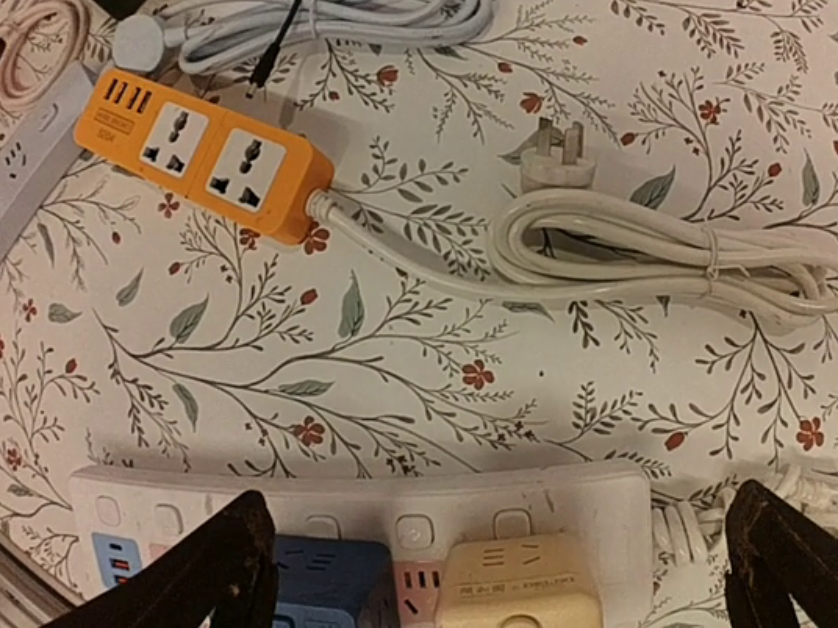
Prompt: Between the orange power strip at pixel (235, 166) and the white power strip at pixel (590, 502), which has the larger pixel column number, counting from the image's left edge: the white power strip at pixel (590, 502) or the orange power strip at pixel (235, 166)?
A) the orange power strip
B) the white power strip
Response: B

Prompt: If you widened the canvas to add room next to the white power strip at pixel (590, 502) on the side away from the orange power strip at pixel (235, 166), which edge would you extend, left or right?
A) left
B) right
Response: B

